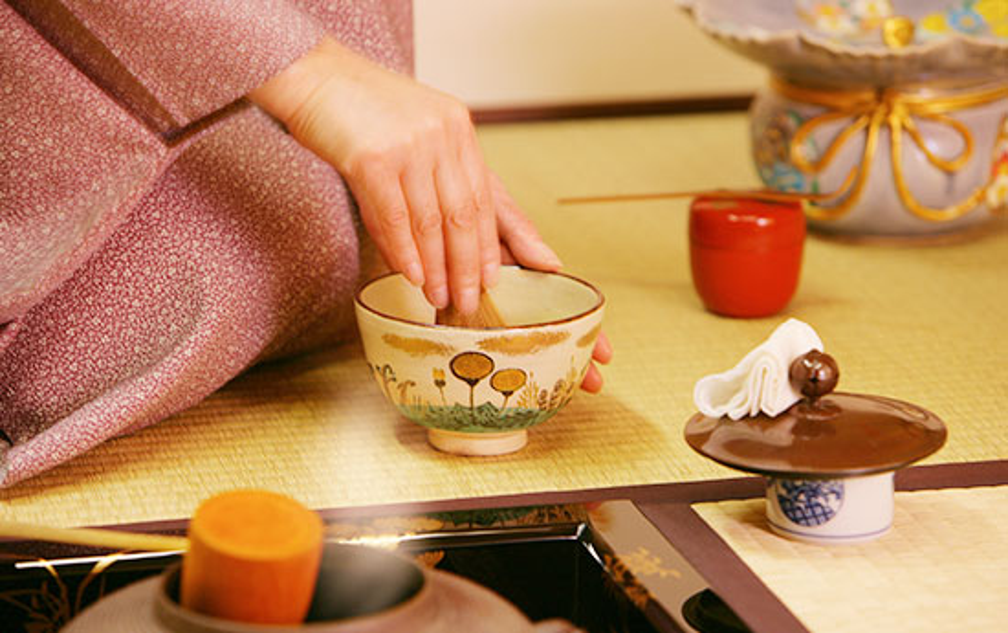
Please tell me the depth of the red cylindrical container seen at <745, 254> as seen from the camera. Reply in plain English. Maybe 133.0 centimetres.
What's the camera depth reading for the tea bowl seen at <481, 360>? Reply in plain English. Maybe 104.6 centimetres.
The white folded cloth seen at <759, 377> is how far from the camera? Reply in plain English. 97.0 centimetres or so.
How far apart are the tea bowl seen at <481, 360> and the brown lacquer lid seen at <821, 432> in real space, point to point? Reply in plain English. approx 17.4 centimetres
